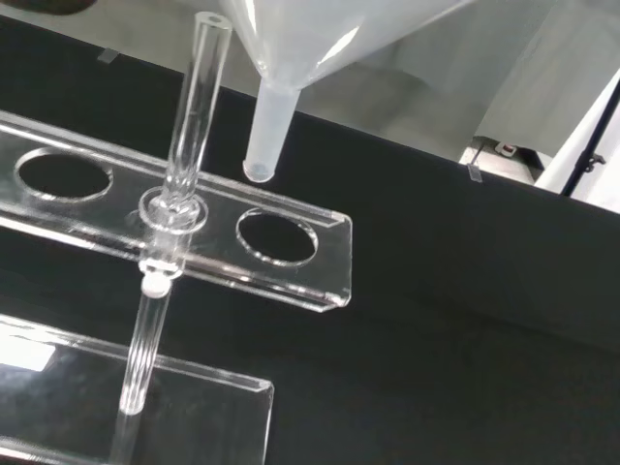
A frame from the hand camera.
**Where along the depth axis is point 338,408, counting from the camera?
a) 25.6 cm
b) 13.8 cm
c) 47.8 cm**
c) 47.8 cm

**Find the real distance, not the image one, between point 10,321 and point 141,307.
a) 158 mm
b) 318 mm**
a) 158 mm

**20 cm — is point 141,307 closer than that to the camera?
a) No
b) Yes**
a) No

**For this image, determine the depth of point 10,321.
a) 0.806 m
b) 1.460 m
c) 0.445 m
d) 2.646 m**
c) 0.445 m

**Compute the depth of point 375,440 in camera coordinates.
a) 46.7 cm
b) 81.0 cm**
a) 46.7 cm

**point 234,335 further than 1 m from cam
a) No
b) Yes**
a) No

